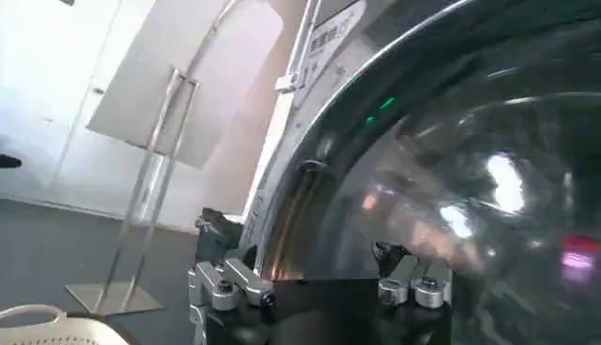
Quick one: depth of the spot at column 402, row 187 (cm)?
26.9

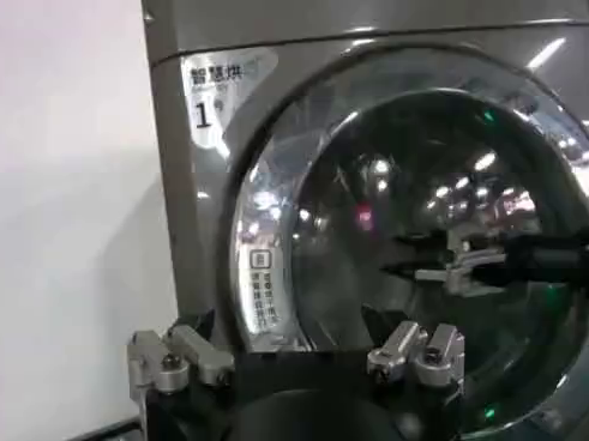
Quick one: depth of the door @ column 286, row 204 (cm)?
46.2

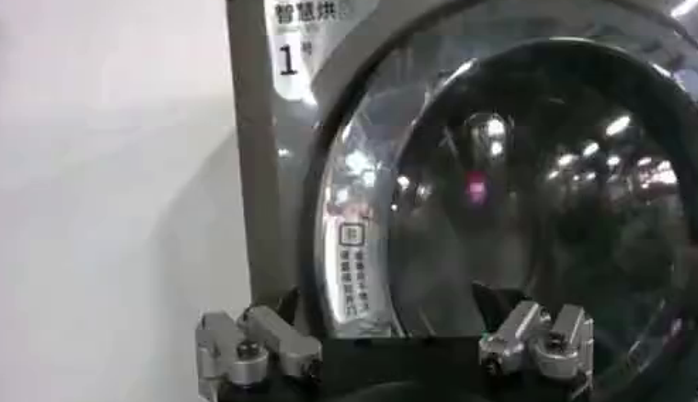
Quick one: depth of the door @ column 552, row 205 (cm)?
52.1

